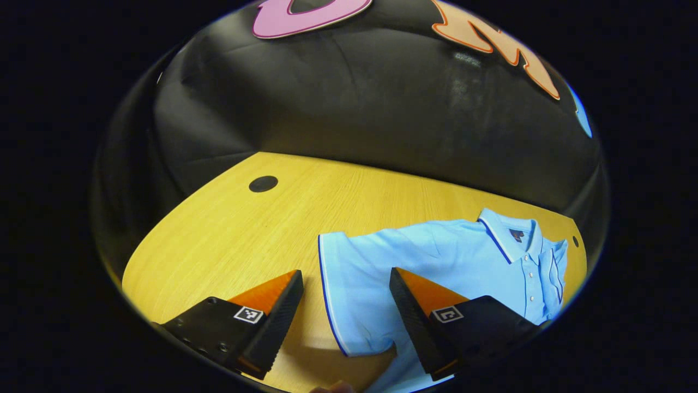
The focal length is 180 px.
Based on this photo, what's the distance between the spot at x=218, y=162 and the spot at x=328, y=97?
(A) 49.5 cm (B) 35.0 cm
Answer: (B) 35.0 cm
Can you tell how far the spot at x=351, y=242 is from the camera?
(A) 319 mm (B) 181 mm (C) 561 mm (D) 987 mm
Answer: (B) 181 mm
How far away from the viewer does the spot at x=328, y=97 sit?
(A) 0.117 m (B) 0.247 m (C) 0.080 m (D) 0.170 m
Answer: (B) 0.247 m
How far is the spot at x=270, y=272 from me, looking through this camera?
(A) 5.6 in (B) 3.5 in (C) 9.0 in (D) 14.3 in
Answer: (A) 5.6 in
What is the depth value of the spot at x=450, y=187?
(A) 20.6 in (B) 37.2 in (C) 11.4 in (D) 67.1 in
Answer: (C) 11.4 in
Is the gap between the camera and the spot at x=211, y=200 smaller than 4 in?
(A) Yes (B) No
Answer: (B) No
